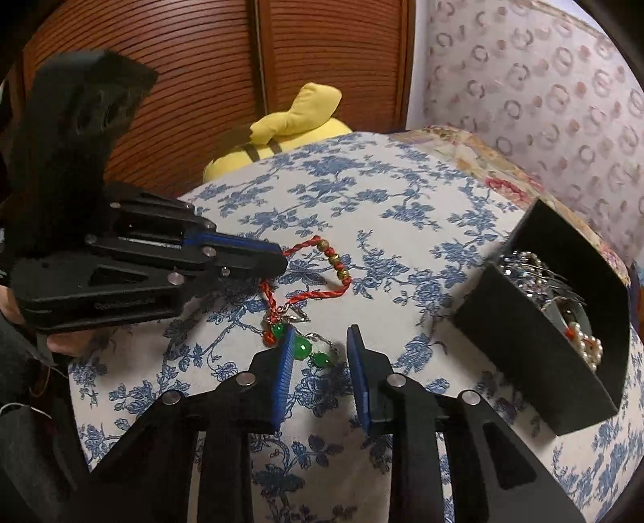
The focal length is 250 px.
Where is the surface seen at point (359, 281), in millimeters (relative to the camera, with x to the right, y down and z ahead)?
(26, 6, 165)

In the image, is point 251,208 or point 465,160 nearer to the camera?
point 251,208

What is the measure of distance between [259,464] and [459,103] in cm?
223.1

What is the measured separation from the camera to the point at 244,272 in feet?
0.42

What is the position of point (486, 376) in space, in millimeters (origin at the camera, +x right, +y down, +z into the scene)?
(101, 64, 116)

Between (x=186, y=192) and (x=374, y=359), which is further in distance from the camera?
(x=186, y=192)

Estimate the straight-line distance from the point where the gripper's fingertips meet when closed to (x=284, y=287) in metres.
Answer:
0.05

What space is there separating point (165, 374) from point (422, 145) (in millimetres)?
1091

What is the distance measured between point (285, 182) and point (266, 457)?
0.790ft

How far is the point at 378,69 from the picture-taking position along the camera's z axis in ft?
2.54

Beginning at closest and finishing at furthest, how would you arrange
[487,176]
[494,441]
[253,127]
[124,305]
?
[494,441] < [124,305] < [253,127] < [487,176]

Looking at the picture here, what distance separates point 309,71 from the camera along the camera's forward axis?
63.6cm

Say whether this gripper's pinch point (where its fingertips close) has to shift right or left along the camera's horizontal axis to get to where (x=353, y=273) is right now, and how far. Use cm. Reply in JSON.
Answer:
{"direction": "right", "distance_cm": 2.1}

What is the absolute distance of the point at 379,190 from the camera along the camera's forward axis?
23.4 centimetres

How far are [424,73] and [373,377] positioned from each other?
91.77 inches

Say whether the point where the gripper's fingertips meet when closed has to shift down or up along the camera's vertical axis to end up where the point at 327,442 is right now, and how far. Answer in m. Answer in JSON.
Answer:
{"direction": "down", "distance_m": 0.049}

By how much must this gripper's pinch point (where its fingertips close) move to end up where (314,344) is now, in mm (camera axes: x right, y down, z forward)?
(-5, 5, 9)

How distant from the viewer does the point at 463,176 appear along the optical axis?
0.848 ft

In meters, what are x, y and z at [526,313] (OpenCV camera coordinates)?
(0.099, 0.020, 0.087)

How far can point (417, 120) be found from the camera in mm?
1783

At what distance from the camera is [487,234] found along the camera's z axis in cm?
19.4

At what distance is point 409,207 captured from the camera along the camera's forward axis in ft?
0.71

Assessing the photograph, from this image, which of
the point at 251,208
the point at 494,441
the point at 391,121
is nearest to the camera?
the point at 494,441

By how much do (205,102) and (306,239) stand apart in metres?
0.67

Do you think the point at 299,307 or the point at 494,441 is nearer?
the point at 494,441

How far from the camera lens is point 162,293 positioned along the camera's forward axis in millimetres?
82

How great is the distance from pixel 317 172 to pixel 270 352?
0.716ft
